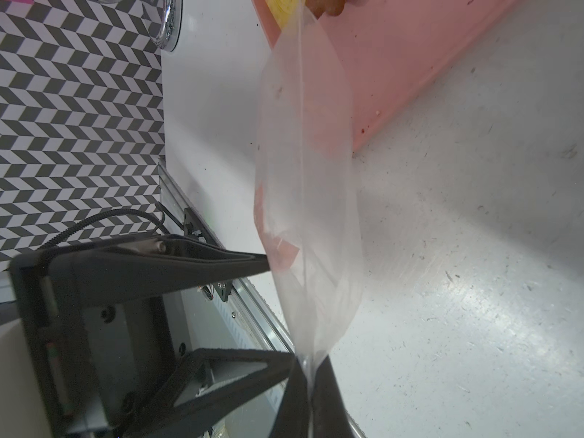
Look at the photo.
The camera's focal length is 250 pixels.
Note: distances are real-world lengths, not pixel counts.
(1) Please determine how far apart the spot at pixel [364, 148] and the spot at pixel [33, 172] are.
Solution: 65.0 centimeters
(2) Please determine how far apart the spot at pixel [529, 221] and the spot at pixel [379, 22] are.
Solution: 13.1 centimeters
(3) Please determine how far apart the spot at pixel [24, 140] and the spot at pixel [411, 331] are.
Solution: 68.2 centimeters
(4) Work out how far the spot at pixel [33, 172] is from the camera's viewpoint.
Solution: 49.4 centimeters
(5) Report the depth value at the spot at pixel [411, 331].
Solution: 16.3 centimeters
